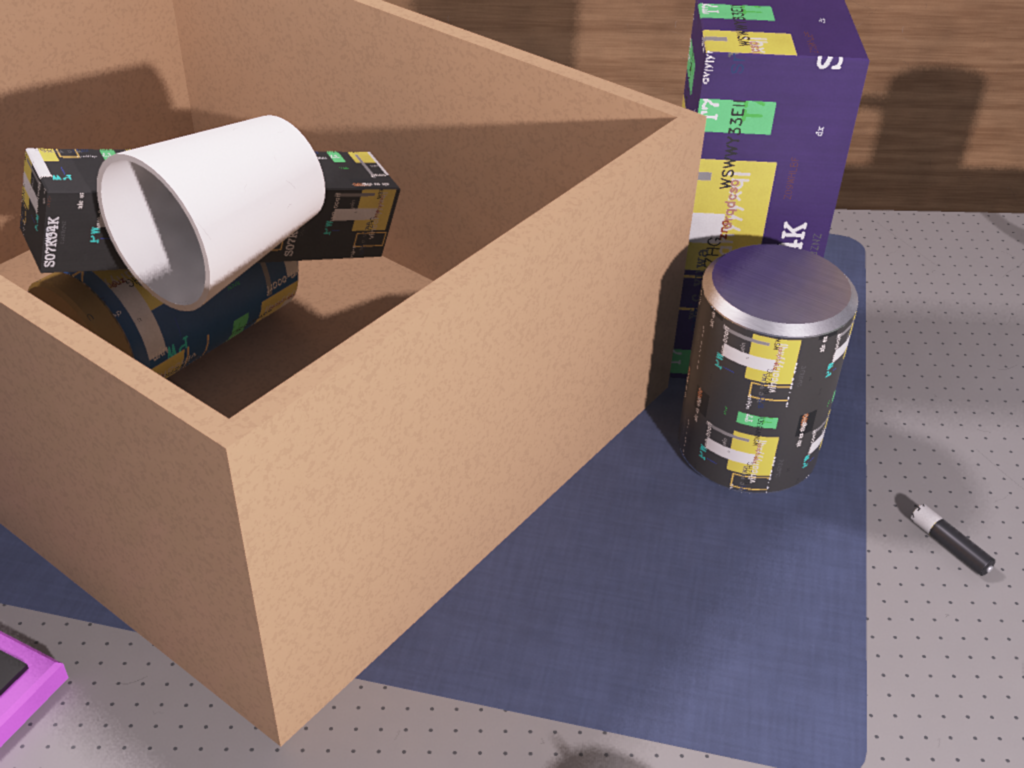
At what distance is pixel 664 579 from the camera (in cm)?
56.1

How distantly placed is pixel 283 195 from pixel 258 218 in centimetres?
1.9

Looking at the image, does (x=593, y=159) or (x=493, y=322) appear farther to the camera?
(x=593, y=159)

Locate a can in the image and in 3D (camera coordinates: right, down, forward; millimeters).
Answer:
[764, 366], at (118, -8, 548)

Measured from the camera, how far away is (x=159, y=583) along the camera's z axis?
18.87 inches

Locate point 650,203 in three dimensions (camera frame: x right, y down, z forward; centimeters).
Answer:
(6.5, -8.5, 55.1)

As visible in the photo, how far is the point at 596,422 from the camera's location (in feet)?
2.00

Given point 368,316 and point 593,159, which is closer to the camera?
point 593,159

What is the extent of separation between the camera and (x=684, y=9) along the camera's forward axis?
1025 millimetres

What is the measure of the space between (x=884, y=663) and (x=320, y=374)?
29.3cm

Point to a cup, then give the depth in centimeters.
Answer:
[221,199], 51.0 centimeters

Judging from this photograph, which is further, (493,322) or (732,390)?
(732,390)

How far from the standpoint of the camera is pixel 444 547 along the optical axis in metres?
0.53

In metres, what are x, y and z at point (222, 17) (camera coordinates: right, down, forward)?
(-0.182, -0.231, 0.739)

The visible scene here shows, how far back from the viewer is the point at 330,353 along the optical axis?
0.42 metres

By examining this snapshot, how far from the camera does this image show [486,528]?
55.7 centimetres

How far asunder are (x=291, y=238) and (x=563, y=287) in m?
0.18

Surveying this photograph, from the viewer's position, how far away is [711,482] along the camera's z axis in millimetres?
612

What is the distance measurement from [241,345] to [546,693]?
0.29 meters
